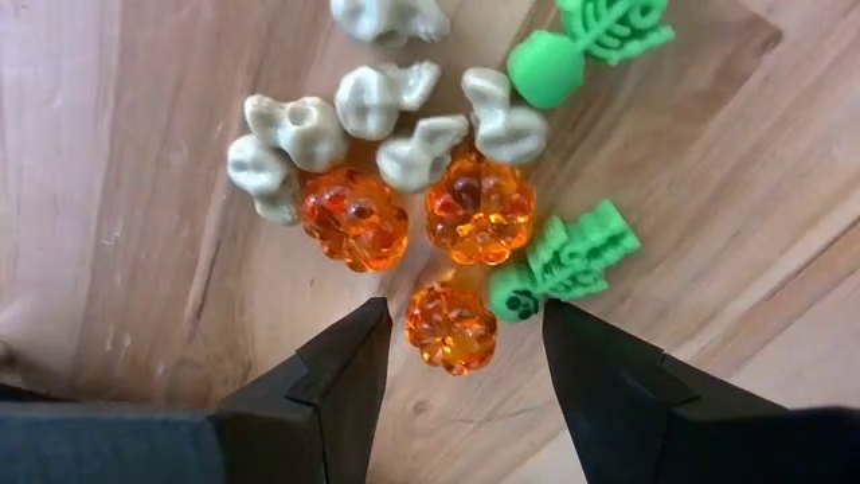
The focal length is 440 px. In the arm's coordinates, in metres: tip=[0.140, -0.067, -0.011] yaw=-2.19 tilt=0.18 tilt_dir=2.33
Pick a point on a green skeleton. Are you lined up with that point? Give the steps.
Green skeleton: at (571, 256)
Spot straight below the gripper: (472, 321)
Error right in the picture ~ 0.021 m
Error up in the picture ~ 0.021 m
Picture right, in the arm's axes = (cos(yaw), sin(yaw)) = (cos(-2.19), sin(-2.19)) = (-0.580, -0.814)
Picture up, in the arm's axes = (-sin(yaw), cos(yaw)) = (0.814, -0.580)
Move = error right * picture right + error up * picture up = 0.021 * (-0.580, -0.814) + 0.021 * (0.814, -0.580) = (0.005, -0.029) m
Target = tip + move = (0.140, -0.067) + (0.005, -0.029) = (0.145, -0.096) m
Distance to move = sqrt(0.005**2 + (-0.029)**2) = 0.029 m
Lined up (within 0.02 m)? 0.029 >= 0.02, so no
